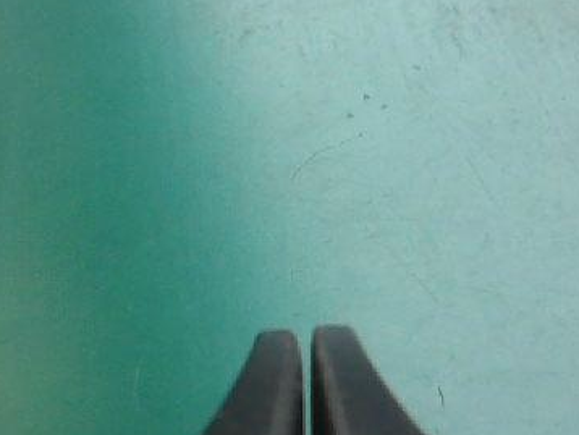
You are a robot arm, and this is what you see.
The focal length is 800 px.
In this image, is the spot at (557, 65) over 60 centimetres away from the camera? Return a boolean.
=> False
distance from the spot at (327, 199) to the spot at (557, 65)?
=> 12.5 centimetres.
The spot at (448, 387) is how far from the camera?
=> 28.3 centimetres.
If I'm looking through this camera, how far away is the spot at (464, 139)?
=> 34.1 centimetres.
